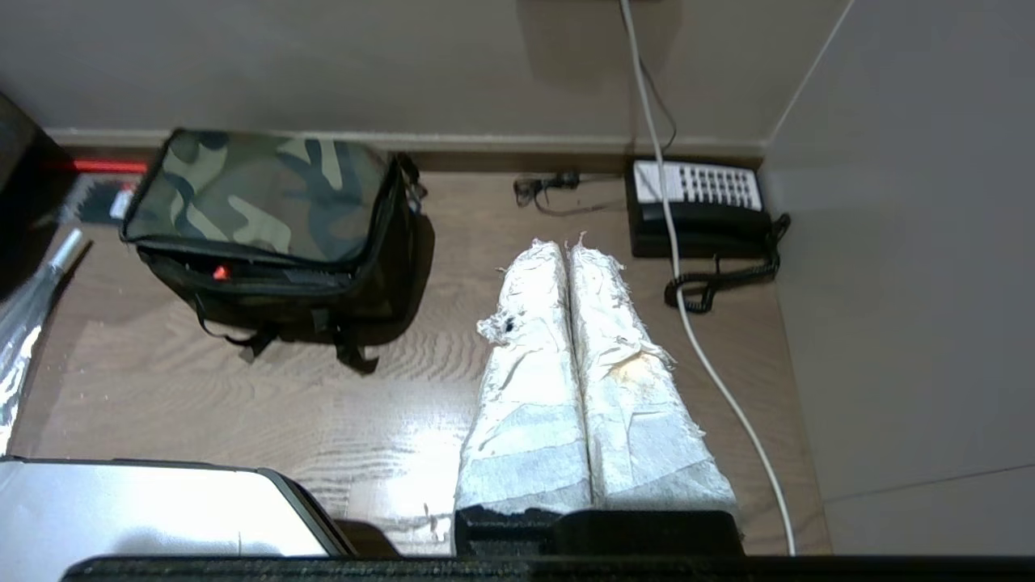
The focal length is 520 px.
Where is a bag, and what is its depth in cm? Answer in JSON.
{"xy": [271, 221], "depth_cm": 64.5}
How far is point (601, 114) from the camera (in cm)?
79.1
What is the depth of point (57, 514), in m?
0.421
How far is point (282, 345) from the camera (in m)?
0.759
